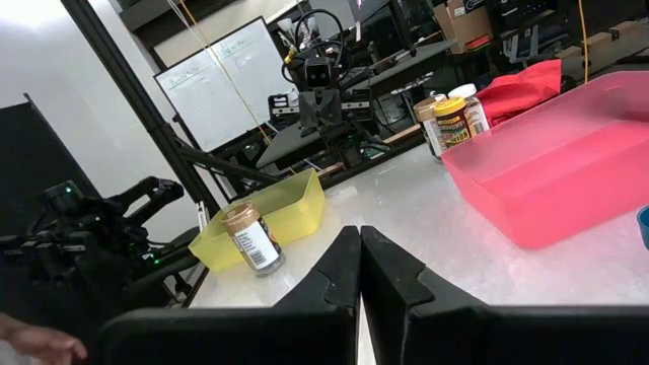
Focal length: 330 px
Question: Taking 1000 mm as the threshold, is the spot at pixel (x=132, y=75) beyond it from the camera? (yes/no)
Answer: no

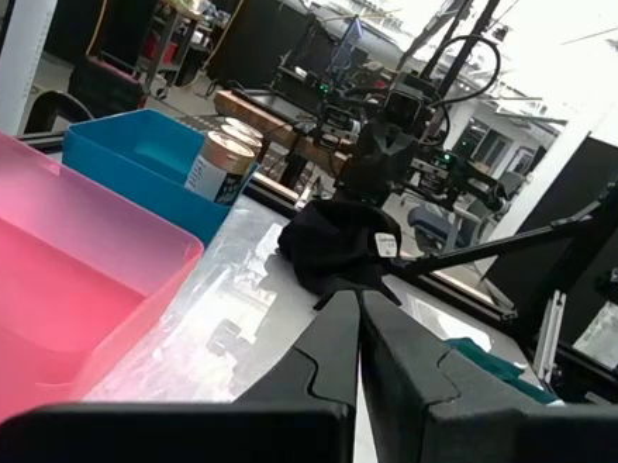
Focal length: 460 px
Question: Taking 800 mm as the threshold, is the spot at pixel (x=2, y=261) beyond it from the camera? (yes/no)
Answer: no

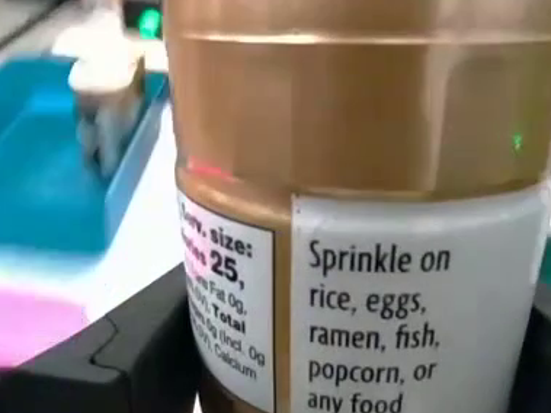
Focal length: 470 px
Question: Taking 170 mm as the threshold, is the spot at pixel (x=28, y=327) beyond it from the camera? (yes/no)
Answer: yes

